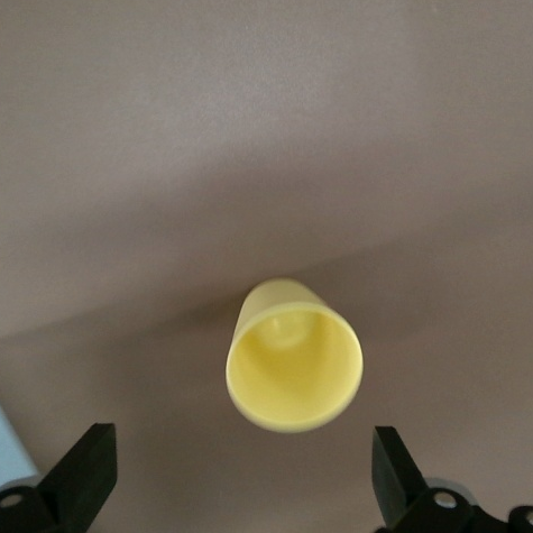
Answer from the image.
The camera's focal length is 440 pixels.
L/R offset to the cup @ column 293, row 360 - 0.024 metres right
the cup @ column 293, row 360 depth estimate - 0.321 metres
